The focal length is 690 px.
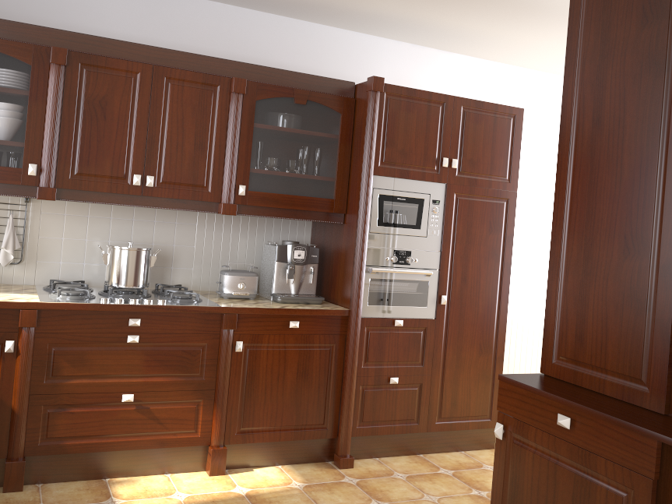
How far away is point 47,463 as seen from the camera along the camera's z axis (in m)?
3.09

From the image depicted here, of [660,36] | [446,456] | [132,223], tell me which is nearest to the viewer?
[660,36]

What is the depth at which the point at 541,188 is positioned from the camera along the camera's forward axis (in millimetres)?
4908

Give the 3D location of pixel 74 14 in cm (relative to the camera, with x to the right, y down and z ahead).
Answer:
(-136, -123, 348)

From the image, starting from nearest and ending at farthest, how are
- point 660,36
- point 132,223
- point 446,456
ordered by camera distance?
point 660,36 → point 132,223 → point 446,456

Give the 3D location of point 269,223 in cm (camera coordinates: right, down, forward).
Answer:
(-39, -17, 404)

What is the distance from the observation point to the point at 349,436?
363 centimetres

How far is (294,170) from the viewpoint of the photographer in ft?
11.8

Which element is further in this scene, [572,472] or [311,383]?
[311,383]

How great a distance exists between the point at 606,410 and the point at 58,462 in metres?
2.34

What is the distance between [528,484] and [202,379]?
5.50 feet

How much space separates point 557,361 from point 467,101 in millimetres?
1939

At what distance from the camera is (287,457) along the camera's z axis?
11.8ft

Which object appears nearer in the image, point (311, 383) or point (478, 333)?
point (311, 383)

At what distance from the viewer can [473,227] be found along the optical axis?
156 inches

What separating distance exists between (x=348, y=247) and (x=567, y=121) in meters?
1.58

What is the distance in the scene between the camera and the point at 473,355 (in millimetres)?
4032

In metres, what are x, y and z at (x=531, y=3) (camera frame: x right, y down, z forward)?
(0.99, -1.25, 3.42)

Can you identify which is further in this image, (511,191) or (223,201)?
(511,191)

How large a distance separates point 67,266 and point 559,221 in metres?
2.48

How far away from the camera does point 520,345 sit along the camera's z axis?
194 inches

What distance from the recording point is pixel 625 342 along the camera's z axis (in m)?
2.12

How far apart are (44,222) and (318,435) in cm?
179
